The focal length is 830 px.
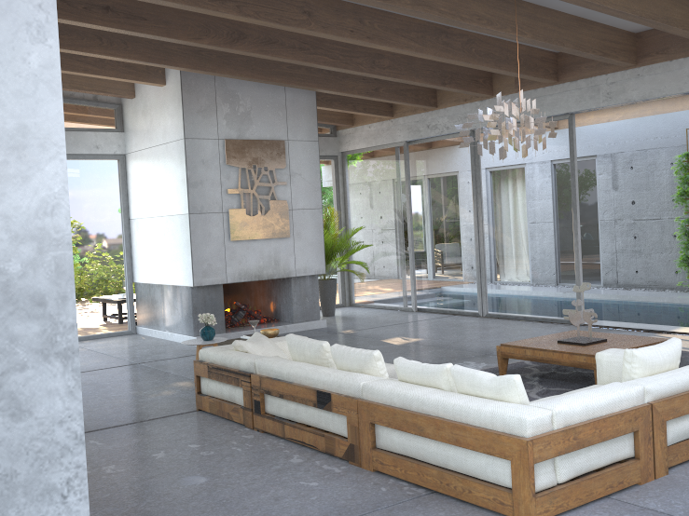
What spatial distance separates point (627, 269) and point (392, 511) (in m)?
11.7

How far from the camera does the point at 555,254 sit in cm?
1086

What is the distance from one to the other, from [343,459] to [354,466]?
0.17 metres

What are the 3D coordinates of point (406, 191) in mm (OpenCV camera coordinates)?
(1001, -1067, 13177)

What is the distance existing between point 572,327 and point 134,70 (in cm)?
654

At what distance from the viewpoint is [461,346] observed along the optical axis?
31.1 feet

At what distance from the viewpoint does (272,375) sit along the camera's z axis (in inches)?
234

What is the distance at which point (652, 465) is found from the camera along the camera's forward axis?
4.44 metres

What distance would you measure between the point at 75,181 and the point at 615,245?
9337 mm

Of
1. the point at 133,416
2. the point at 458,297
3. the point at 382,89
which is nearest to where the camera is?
the point at 133,416

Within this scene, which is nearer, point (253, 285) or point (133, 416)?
point (133, 416)

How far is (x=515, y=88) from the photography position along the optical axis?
11.0 m

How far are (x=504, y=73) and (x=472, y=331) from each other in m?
3.29

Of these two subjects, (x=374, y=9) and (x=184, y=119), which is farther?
(x=184, y=119)

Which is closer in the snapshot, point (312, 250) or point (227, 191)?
point (227, 191)

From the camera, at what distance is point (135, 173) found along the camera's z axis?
39.9 feet

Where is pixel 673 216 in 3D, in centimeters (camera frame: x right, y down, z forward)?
(565, -71, 1393)

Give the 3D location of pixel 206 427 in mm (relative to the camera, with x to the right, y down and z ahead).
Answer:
(-1043, 1283, 6354)

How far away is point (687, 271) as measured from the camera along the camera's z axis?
13612 millimetres

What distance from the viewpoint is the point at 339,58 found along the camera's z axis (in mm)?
9893

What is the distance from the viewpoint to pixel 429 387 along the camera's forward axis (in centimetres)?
470

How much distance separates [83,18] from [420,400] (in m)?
5.62

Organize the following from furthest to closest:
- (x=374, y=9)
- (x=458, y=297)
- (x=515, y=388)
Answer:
(x=458, y=297) → (x=374, y=9) → (x=515, y=388)
